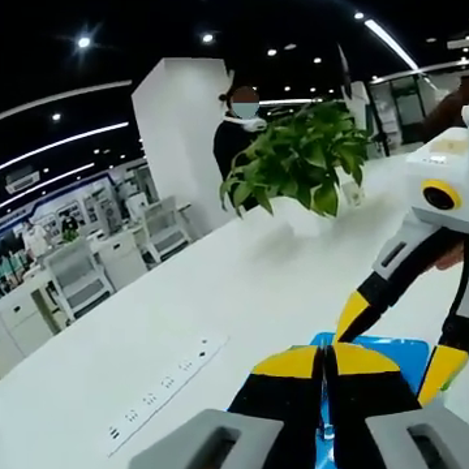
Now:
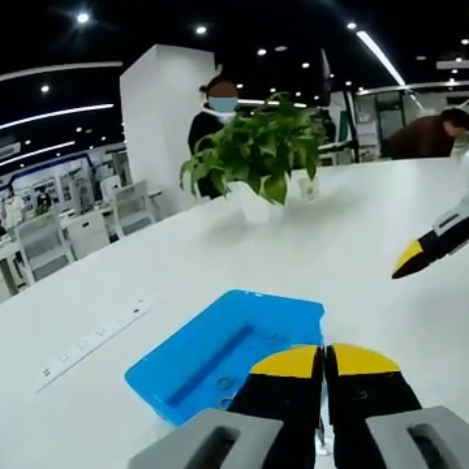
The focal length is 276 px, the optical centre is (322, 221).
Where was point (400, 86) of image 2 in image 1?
[413, 70]
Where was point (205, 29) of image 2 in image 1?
[211, 37]
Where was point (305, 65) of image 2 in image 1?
[317, 60]
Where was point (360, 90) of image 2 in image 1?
[373, 79]
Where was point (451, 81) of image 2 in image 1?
[463, 60]
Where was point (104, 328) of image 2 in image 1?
[170, 377]
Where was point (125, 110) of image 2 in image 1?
[142, 126]
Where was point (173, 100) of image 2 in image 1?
[190, 111]
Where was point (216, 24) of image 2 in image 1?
[222, 30]
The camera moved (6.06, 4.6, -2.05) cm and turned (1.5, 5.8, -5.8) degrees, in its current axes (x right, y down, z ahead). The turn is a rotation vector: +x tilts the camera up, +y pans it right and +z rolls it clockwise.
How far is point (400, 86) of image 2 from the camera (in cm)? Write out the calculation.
In image 1: (413, 70)
Lens distortion: too large to triangulate
Depth ≈ 493.2 cm
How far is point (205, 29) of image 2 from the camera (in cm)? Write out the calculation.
In image 1: (211, 37)
Lens distortion: too large to triangulate
Depth ≈ 270.8 cm
